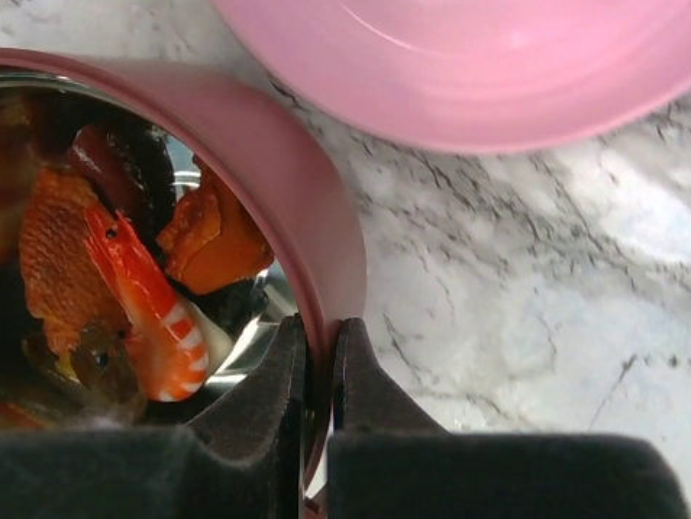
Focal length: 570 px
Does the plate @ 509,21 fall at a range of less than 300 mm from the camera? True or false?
true
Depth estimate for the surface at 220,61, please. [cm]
20.9 cm
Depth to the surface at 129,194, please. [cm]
16.6 cm
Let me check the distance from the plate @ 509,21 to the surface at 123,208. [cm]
13.7 cm
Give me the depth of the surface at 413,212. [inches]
8.4 in
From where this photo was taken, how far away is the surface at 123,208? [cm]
16.4 cm
